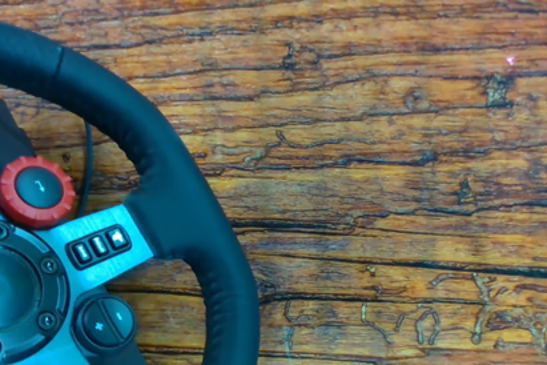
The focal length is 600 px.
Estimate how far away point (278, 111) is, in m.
0.45
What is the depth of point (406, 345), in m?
0.45
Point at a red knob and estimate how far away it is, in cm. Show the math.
Pixel: (36, 195)
Opposite edges: (20, 223), (50, 163)
Apparent size = √((50 - 20)² + (223 - 163)²) = 67 px
Physical size ≈ 3.4 cm
Distance from the camera = focal length × physical size / apparent size = 600 × 3.4 / 67 = 30.4 cm
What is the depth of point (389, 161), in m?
0.45
